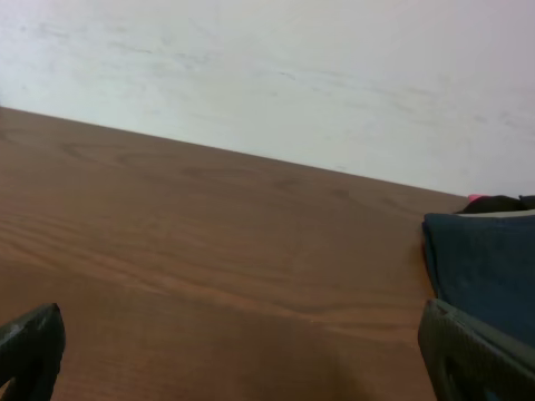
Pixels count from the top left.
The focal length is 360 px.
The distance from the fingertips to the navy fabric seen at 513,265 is 44.2 cm.
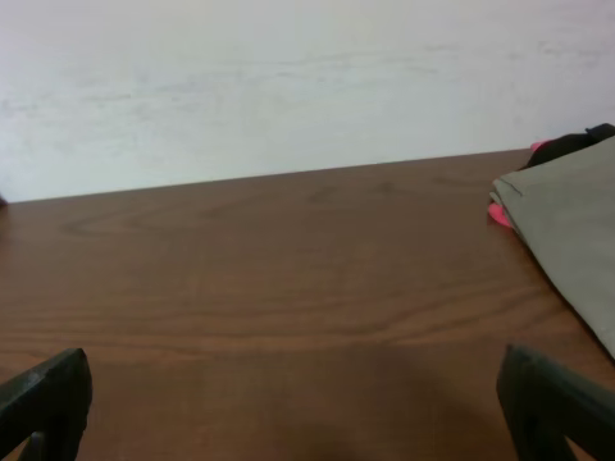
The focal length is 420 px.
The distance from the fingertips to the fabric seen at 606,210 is 43.0 cm.
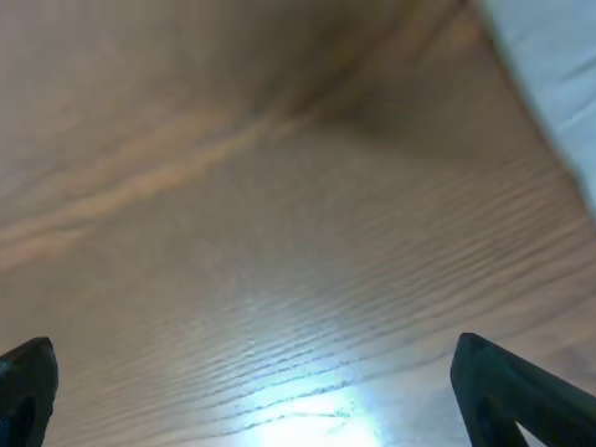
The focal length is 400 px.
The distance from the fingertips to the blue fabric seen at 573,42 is 25.0 cm.
